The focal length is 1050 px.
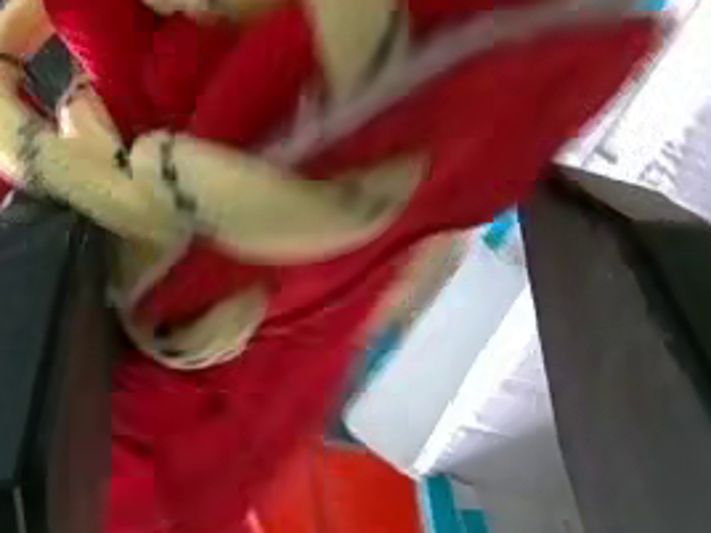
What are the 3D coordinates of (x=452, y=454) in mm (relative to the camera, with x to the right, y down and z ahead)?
(22, 44, 259)

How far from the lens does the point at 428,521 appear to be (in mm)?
251

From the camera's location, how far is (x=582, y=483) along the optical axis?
8.8cm

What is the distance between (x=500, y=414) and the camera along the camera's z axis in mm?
252

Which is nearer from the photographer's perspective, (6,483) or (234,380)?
(6,483)

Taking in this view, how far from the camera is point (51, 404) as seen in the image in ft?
0.21

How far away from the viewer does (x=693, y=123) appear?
0.912ft

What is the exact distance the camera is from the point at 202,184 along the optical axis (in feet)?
0.24

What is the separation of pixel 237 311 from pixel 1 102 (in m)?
0.03

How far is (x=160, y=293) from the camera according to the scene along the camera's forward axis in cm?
8.1

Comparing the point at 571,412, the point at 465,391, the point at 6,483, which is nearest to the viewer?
the point at 6,483

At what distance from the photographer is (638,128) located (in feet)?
0.97

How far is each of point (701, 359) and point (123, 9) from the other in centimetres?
4.7

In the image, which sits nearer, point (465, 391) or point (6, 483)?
point (6, 483)

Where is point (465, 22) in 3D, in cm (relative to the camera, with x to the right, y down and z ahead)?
(0.7, -1.6, 7.1)

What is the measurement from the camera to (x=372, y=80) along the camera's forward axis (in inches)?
2.79

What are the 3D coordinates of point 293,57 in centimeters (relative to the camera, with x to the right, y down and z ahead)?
(-0.4, -1.4, 7.0)

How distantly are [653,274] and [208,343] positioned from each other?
3.4 cm

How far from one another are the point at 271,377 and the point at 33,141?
3.0 cm

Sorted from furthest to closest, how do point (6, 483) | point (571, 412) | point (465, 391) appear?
1. point (465, 391)
2. point (571, 412)
3. point (6, 483)

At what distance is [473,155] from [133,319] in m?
0.03
